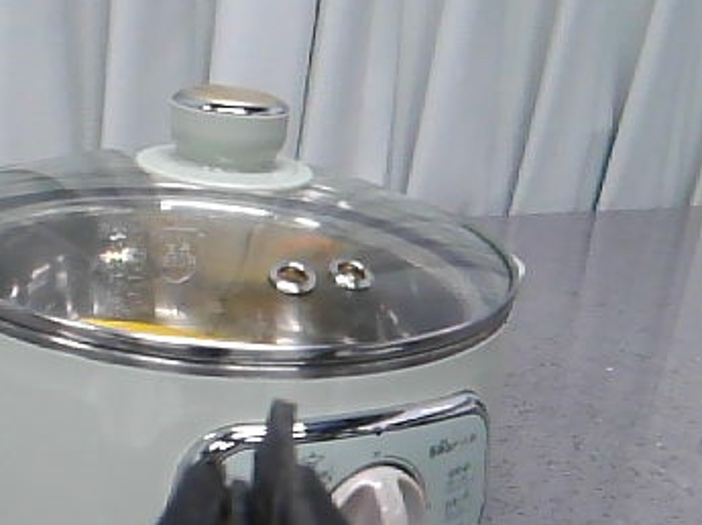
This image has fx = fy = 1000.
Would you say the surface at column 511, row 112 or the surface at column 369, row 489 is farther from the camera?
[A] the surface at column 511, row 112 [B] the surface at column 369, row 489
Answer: [A] the surface at column 511, row 112
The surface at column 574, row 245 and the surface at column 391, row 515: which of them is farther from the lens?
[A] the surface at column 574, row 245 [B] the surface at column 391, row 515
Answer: [A] the surface at column 574, row 245
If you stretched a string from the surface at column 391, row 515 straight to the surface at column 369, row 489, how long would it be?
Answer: 0.011 metres.
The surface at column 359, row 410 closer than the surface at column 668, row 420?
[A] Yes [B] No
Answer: [A] Yes
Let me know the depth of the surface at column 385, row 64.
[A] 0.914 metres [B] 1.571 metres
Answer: [A] 0.914 metres
